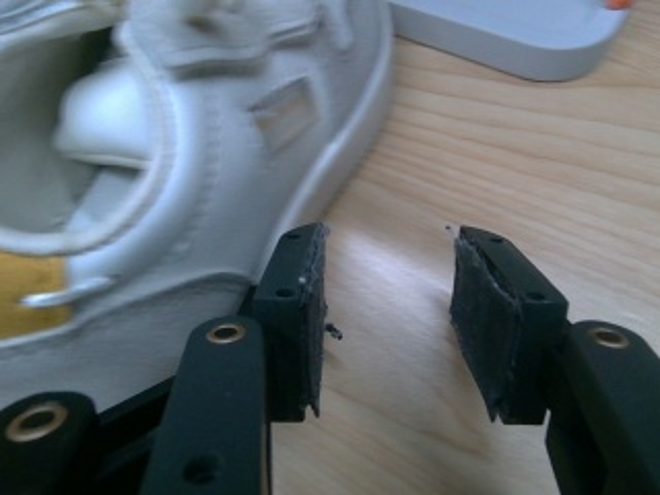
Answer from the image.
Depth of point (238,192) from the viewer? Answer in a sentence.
The distance between the camera and point (238,192) comes out to 9.4 cm.

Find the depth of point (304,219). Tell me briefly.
Looking through the camera, point (304,219) is about 11.8 cm away.

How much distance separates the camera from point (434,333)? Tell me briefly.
The camera is separated from point (434,333) by 10.8 cm.

